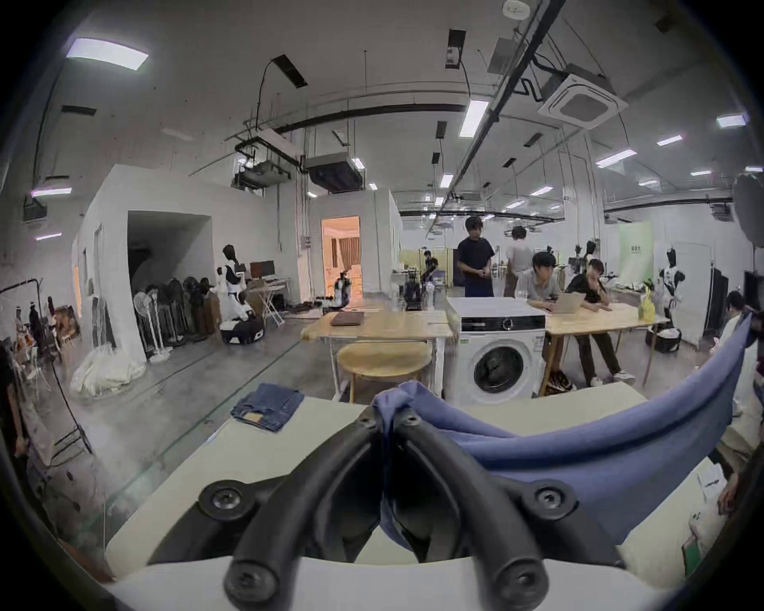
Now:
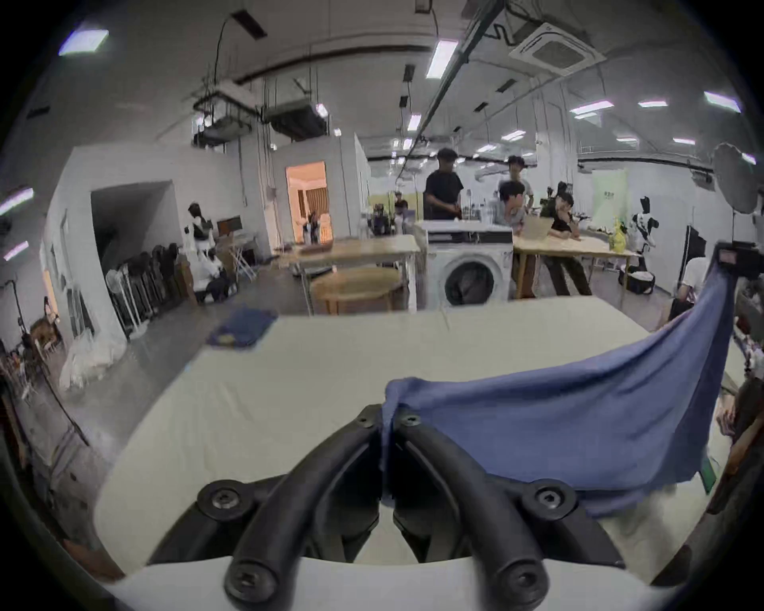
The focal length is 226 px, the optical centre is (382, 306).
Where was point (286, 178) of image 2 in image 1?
[321, 227]
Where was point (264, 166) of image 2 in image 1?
[300, 214]
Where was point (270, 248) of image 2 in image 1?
[300, 297]
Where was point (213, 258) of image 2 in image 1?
[242, 302]
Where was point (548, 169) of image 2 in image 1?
[575, 225]
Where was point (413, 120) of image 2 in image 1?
[445, 178]
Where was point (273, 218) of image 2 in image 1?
[305, 267]
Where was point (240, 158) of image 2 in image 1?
[278, 204]
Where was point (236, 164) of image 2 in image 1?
[274, 209]
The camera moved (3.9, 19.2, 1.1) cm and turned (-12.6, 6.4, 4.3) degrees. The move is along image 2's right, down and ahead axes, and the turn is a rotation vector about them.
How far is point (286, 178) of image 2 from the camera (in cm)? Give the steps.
In image 1: (321, 227)
Lens distortion: too large to triangulate
Estimated depth ≈ 512.5 cm
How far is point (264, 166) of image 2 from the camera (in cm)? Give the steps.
In image 1: (300, 214)
Lens distortion: too large to triangulate
Estimated depth ≈ 457.9 cm
